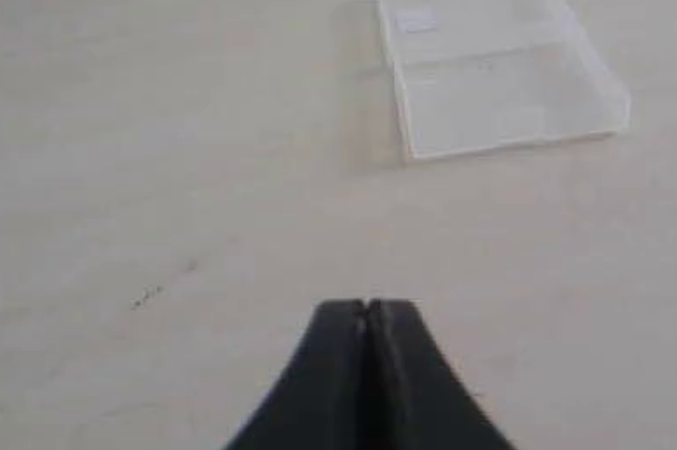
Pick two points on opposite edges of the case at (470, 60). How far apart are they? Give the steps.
True size ≈ 11.7 cm
Endpoints: (391, 74), (589, 41)
Size in the image = √((589 − 391)² + (74 − 41)²) = 201 px
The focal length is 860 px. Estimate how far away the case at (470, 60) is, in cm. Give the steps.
Depth = focal length × true size ÷ size in the image = 860 × 11.7 ÷ 201 = 50.1 cm
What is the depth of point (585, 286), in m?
0.350
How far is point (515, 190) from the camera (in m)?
0.404
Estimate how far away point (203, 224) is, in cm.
41.1
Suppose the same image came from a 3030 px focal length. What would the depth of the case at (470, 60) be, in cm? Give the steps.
Depth = focal length × true size ÷ size in the image = 3030 × 11.7 ÷ 201 = 176.4 cm
